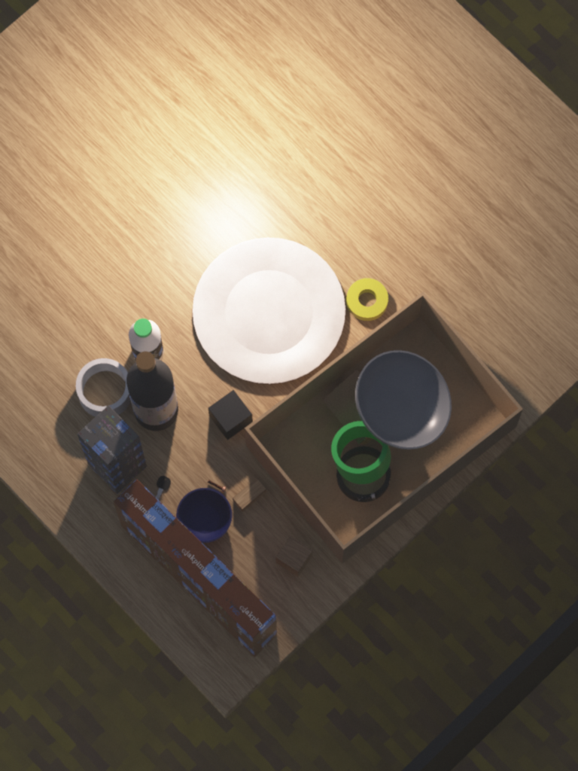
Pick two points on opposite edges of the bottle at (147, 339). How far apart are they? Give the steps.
Actual size: about 5.1 cm
Opposite edges: (130, 343), (161, 337)
Size in the image = sqrt((161 - 130)^2 + (343 - 337)^2) = 32 px
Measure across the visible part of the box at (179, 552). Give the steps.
Actual size: about 34.5 cm
Opposite edges: (121, 494), (269, 641)
Size in the image = sqrt((269 - 121)^2 + (641 - 494)^2) = 209 px
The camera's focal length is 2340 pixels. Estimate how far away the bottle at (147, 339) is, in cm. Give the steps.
Depth = focal length * actual size / size in the image = 2340 * 5.1 / 32 = 372.9 cm
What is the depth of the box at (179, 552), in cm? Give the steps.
Depth = focal length * actual size / size in the image = 2340 * 34.5 / 209 = 386.3 cm
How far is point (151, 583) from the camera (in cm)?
391.5
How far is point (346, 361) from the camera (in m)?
3.940
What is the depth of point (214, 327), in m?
4.023
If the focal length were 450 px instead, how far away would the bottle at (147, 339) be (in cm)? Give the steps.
Depth = focal length * actual size / size in the image = 450 * 5.1 / 32 = 71.7 cm
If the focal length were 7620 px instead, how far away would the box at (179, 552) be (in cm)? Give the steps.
Depth = focal length * actual size / size in the image = 7620 * 34.5 / 209 = 1257.8 cm
